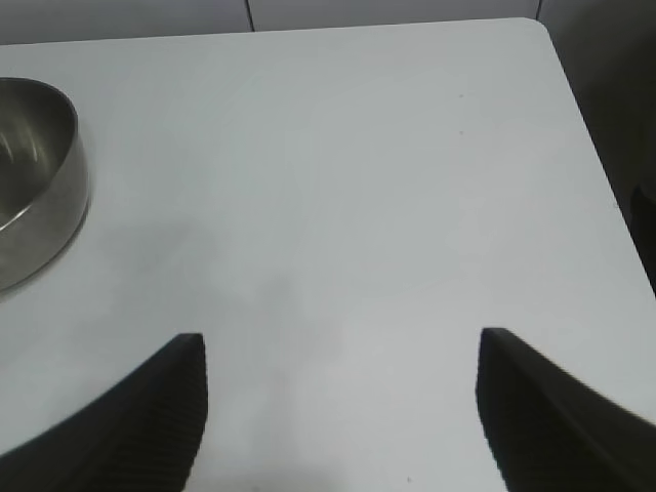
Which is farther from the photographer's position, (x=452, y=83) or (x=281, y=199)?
(x=452, y=83)

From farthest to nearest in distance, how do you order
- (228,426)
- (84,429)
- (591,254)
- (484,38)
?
(484,38)
(591,254)
(228,426)
(84,429)

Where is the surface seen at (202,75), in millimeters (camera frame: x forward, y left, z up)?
(571, 139, 172)

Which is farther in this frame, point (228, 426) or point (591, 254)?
point (591, 254)

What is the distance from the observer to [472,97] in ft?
1.77

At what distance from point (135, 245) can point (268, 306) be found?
122 mm

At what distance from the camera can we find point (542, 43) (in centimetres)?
60.5

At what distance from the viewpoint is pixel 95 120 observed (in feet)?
1.70

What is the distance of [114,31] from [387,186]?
16.52 inches

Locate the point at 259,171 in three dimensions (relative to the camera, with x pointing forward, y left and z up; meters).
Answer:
(0.471, 0.064, 0.057)

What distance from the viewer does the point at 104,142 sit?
496mm

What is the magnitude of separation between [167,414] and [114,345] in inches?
11.37

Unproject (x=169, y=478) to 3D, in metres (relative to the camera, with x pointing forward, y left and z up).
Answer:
(0.099, 0.030, -0.045)

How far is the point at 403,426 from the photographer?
1.056ft

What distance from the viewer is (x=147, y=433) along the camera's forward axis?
0.09 m

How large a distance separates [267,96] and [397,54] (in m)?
0.16

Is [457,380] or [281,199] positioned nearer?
[457,380]

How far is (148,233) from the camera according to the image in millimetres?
423

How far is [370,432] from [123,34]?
56.5 cm

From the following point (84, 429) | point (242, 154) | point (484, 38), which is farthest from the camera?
point (484, 38)

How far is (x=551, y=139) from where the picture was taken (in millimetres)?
495

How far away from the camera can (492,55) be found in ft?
1.93

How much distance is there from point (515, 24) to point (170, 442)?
2.156 feet
